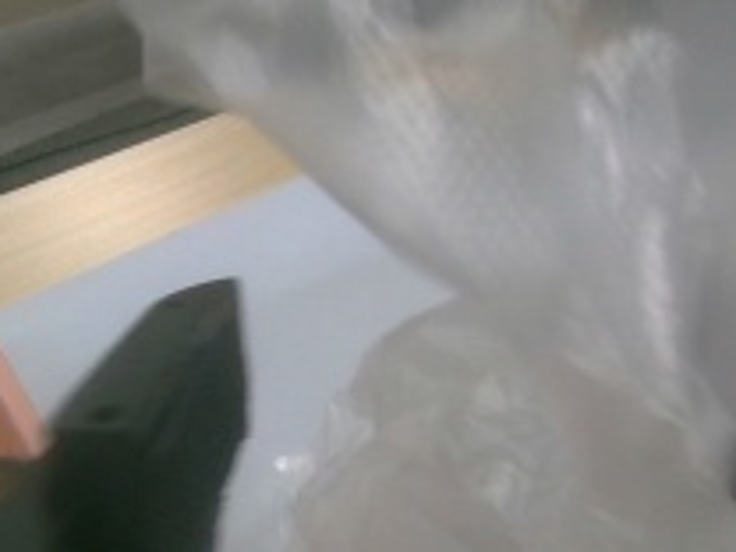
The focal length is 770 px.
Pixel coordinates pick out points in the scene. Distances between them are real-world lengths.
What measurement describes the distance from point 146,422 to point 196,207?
1.146 feet

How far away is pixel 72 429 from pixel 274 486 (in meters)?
0.212

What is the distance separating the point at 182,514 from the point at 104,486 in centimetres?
1.1

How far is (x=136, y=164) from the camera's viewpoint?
0.433 metres

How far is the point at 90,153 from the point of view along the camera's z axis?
60.25 inches

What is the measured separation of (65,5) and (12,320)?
1.311 metres

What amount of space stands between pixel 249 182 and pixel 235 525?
21.4 cm

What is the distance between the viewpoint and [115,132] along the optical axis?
158.6 cm

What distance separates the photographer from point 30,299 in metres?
0.334

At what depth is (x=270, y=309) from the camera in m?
0.331

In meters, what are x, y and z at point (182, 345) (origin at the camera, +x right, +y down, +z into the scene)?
(-0.020, 0.007, 0.083)

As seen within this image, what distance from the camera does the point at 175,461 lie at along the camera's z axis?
0.248 ft

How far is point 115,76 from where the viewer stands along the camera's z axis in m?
1.718

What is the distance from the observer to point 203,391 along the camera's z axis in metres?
0.083

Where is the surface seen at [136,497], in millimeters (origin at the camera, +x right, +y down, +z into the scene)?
(-21, 20, 70)

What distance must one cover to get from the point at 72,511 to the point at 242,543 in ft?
0.659

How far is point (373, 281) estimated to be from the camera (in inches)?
13.45

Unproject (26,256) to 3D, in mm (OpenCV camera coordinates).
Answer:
(-165, -9, 378)
